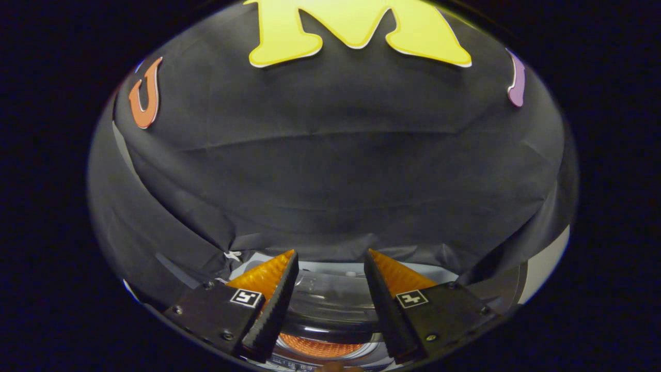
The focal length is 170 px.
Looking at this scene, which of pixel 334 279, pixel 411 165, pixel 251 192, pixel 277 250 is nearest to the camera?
pixel 334 279

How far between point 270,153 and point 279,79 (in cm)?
18.8

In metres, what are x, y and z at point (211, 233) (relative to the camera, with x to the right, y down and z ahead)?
(-0.711, 0.304, 0.724)

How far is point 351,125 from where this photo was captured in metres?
0.28

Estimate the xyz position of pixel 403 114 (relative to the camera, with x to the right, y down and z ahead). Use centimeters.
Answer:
(12.2, -15.1, 25.4)

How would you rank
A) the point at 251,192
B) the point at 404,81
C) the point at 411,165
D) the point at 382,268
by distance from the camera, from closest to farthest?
the point at 382,268 < the point at 404,81 < the point at 411,165 < the point at 251,192

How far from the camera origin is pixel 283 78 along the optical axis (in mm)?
210

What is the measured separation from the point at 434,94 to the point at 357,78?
141 mm

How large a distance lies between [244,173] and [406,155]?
16.02 inches

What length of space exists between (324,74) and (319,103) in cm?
6.3

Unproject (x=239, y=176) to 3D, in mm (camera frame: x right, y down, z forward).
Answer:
(-272, -35, 416)

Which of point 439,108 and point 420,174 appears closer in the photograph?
point 439,108

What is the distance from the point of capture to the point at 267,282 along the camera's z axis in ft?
0.28

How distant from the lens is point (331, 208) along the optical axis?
1.716 feet

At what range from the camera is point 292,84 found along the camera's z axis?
8.66 inches

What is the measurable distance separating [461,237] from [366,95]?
0.90 metres

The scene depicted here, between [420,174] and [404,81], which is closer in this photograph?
[404,81]

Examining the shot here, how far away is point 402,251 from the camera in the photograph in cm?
85.9

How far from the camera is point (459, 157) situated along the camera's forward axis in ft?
1.04

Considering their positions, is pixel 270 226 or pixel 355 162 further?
pixel 270 226

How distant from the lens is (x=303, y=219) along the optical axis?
0.61 m

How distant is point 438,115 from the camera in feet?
0.80

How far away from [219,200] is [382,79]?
26.67 inches
